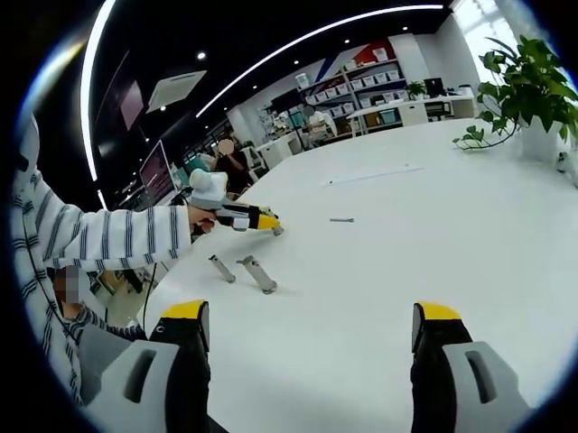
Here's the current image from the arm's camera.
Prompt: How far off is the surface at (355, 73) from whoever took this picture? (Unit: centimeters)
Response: 369 centimeters, roughly.

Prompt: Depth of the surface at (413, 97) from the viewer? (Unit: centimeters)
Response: I'd estimate 225 centimeters.

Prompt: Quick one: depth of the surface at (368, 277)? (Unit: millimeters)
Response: It's 228 millimeters away.

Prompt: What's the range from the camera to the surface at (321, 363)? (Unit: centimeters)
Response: Its depth is about 16 centimeters.

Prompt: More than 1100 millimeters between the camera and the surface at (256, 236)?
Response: Nope

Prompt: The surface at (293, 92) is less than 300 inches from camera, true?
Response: Yep

